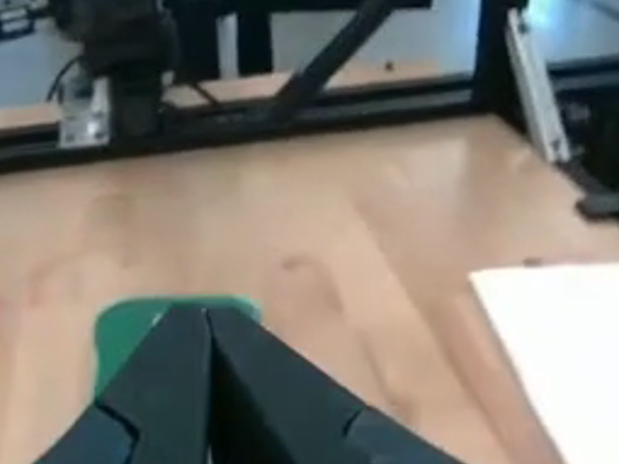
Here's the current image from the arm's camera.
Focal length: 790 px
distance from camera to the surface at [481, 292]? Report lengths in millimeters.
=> I'd estimate 585 mm.
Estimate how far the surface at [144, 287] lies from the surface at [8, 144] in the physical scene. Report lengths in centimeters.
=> Roughly 29.7 cm in a straight line.
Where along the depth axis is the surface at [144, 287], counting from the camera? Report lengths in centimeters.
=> Roughly 59.3 cm from the viewpoint.
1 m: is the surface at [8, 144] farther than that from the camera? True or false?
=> false
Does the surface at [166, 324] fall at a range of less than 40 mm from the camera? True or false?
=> false
